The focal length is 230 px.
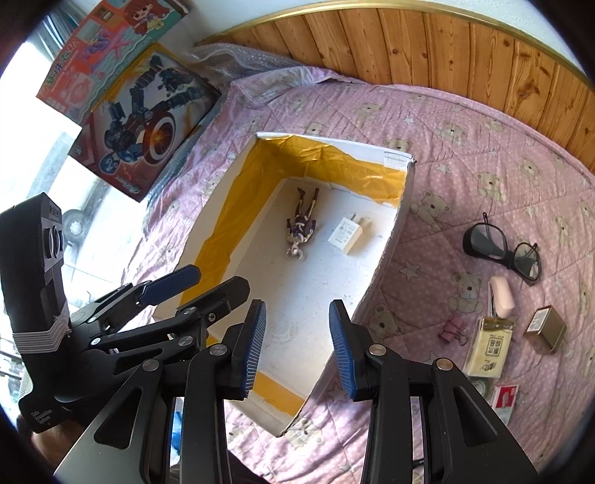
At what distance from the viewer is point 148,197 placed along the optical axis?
545 mm

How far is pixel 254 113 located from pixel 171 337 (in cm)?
59.8

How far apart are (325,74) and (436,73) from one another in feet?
0.914

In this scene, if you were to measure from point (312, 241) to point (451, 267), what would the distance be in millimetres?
209

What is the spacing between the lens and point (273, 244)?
373 mm

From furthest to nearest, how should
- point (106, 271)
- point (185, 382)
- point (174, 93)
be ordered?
point (106, 271)
point (174, 93)
point (185, 382)

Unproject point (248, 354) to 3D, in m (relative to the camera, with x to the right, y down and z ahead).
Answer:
(-0.017, 0.041, 0.078)

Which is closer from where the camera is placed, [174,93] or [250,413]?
[250,413]

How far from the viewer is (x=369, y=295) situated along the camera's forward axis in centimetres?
19.4

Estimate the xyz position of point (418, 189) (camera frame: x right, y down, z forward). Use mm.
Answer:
(194, -89, 313)

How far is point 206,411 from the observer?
4.9 cm

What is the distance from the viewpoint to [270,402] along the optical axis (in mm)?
211

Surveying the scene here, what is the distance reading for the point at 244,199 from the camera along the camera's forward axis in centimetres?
34.6

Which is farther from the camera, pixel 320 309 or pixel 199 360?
pixel 320 309

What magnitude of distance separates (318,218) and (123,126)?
649 millimetres

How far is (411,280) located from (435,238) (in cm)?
7.1

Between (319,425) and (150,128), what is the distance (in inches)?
32.45

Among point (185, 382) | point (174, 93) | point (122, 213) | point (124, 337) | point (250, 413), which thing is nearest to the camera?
point (185, 382)

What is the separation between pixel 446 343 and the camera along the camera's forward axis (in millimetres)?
227

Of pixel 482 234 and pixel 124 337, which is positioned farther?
pixel 482 234

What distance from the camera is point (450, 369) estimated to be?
0.060 metres

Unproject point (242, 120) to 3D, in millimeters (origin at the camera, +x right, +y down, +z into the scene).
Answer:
(-142, -344, 547)

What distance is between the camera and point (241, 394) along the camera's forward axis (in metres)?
0.065
